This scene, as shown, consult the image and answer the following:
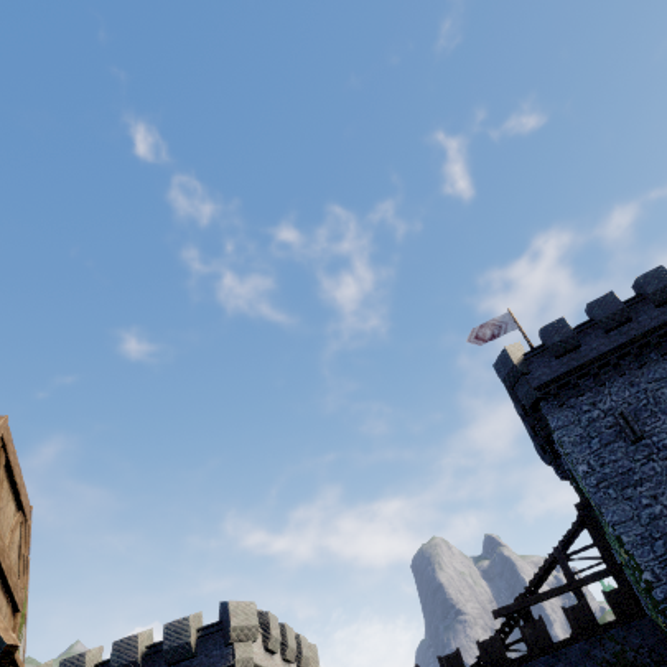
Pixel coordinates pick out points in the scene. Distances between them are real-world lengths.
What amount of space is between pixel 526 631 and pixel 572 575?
3.35 meters

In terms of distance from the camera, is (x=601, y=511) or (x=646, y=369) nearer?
(x=601, y=511)

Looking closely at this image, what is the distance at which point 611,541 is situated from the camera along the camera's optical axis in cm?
1954

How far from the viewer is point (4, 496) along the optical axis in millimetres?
9977

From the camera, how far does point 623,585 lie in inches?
794

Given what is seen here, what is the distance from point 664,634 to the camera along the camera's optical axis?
1768 cm

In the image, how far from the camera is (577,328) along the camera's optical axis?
978 inches

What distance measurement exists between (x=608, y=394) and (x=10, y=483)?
22.1 m

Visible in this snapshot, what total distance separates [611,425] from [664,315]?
586cm

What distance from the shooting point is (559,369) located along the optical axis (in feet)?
78.6

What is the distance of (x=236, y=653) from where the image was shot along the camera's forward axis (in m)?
22.9

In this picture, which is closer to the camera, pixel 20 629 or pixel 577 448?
pixel 20 629

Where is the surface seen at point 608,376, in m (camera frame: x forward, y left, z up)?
(22.98, -12.85, -2.07)

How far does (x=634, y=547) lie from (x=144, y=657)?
22303mm

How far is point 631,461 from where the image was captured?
2020 centimetres

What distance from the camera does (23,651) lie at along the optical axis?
1075 centimetres

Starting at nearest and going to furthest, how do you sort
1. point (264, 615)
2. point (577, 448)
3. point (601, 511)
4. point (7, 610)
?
point (7, 610)
point (601, 511)
point (577, 448)
point (264, 615)

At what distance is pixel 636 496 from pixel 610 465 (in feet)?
5.51

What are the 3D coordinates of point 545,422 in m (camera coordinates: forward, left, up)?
(24.16, -10.43, -4.42)

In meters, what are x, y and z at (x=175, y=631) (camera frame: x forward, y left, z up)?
(23.98, 7.22, -14.03)

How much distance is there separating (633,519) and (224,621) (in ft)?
61.6

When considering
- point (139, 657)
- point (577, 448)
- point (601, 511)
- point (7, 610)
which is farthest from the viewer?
point (139, 657)

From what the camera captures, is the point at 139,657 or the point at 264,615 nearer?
the point at 139,657
